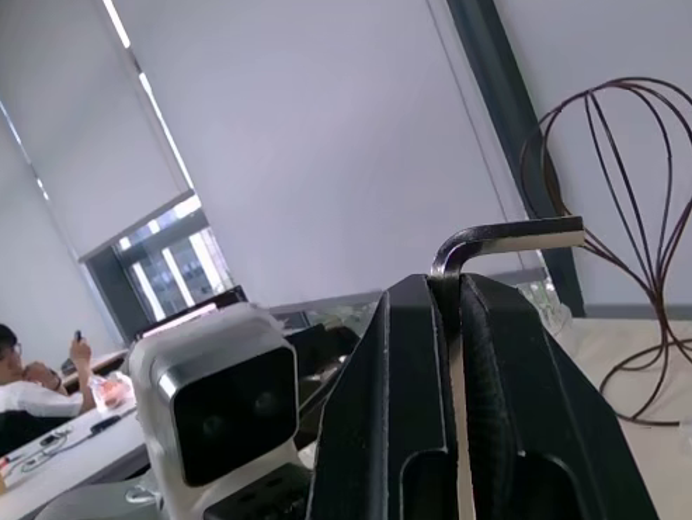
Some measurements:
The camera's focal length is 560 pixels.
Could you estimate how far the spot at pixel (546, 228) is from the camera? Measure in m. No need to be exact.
The spot at pixel (546, 228) appears at a camera distance of 0.11 m.
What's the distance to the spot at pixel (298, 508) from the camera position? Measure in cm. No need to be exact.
Seen from the camera, the spot at pixel (298, 508) lies at a depth of 16 cm.
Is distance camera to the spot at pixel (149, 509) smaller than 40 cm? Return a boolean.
true
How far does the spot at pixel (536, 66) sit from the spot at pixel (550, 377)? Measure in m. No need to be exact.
Going straight from the spot at pixel (550, 377) to the spot at pixel (536, 66) covers 0.94 m.
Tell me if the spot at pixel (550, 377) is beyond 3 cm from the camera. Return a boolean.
true
